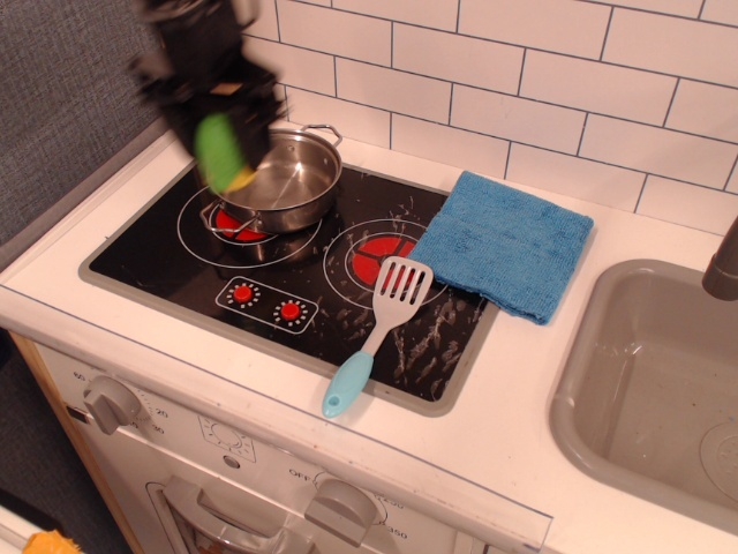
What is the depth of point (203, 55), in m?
0.39
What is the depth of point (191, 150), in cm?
45.8
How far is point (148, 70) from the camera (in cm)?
42.2
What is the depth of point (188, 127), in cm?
44.8
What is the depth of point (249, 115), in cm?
41.3
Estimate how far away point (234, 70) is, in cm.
40.9
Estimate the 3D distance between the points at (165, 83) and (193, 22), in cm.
6.4
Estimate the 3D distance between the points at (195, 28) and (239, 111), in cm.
5.2
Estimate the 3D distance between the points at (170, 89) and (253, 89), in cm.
5.7
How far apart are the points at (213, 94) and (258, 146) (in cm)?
4.1
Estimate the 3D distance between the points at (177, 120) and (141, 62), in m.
0.04
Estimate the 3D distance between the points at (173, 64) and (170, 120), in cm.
4.5
